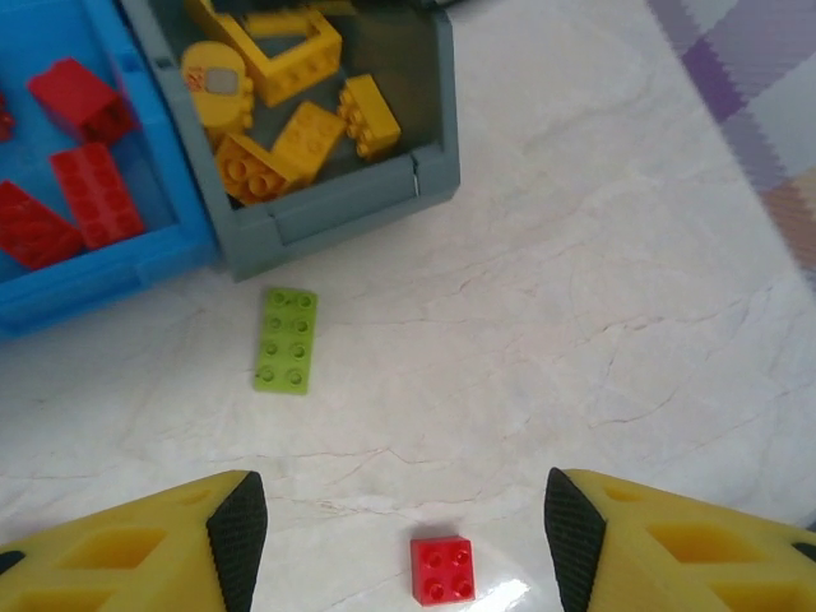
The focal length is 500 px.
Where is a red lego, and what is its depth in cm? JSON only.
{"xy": [92, 184], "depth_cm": 29.0}
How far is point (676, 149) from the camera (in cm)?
44.4
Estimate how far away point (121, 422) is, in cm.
27.9
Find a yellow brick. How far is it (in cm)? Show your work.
Pixel: (372, 126)
Edge pixels: (348, 79), (385, 153)
Size in pixels = sqrt((385 - 348)^2 + (153 - 79)^2) = 83 px
True size: about 5.4 cm
Distance from the camera = focal length * true size / size in pixels = 500 * 5.4 / 83 = 32.5 cm
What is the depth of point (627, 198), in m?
0.414
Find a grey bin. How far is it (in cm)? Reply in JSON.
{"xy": [398, 43], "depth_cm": 29.4}
